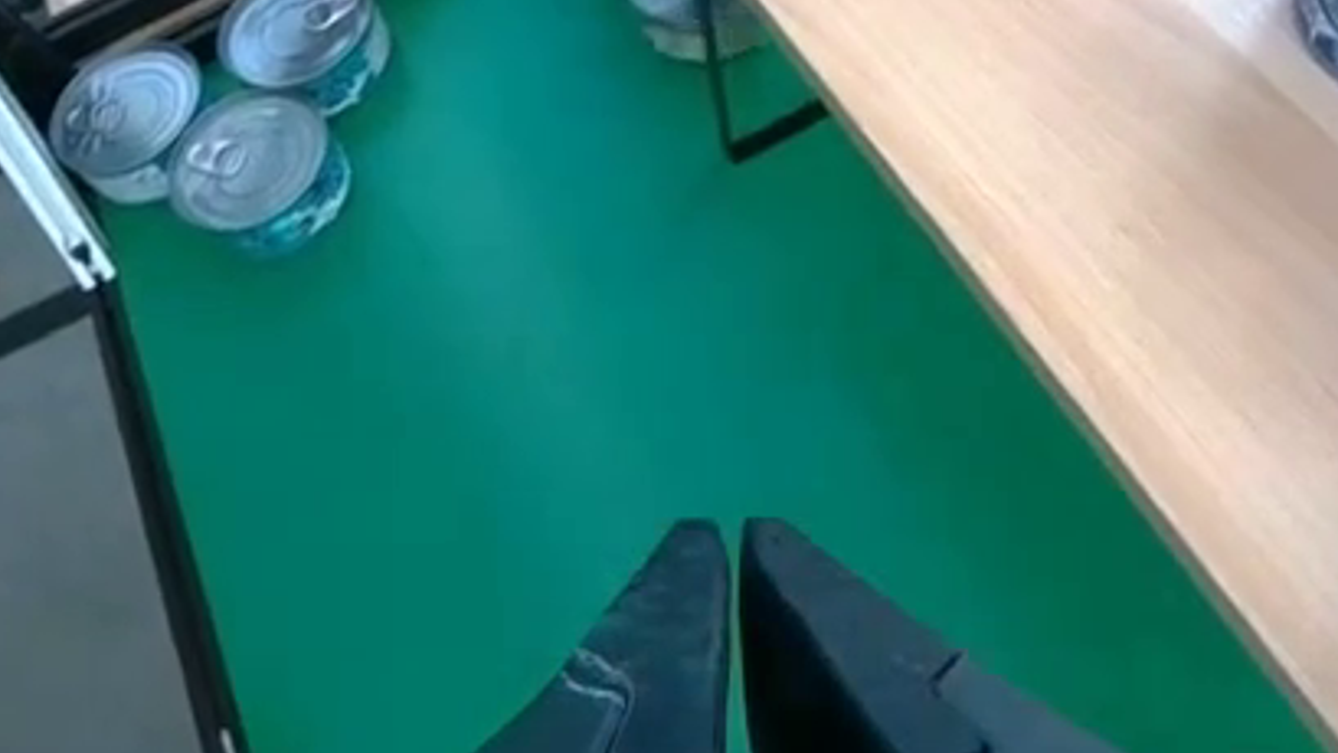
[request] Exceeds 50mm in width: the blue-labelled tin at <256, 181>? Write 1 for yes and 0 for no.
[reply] 1
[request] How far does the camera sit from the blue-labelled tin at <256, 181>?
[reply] ~521mm.
